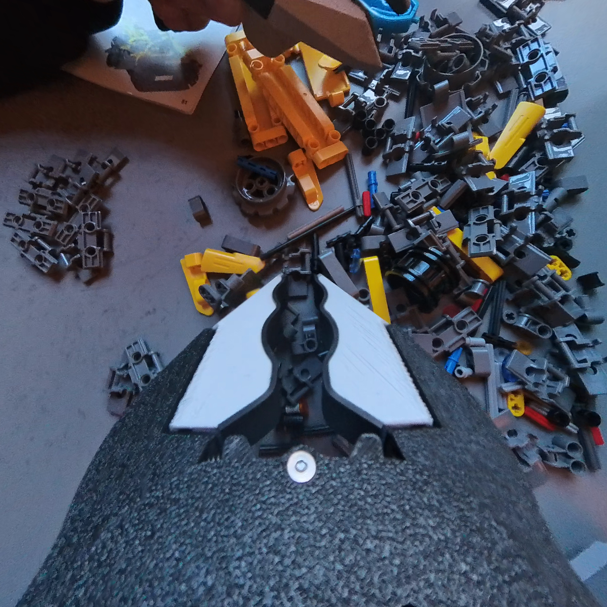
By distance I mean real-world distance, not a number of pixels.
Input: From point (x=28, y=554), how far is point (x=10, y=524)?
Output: 2.0 centimetres.
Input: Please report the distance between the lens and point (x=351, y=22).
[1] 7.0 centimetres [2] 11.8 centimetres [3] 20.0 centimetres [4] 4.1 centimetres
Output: 2
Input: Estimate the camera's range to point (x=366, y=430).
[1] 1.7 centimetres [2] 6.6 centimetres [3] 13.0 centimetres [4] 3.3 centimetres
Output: 2
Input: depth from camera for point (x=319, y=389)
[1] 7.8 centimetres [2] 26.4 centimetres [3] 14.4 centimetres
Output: 3
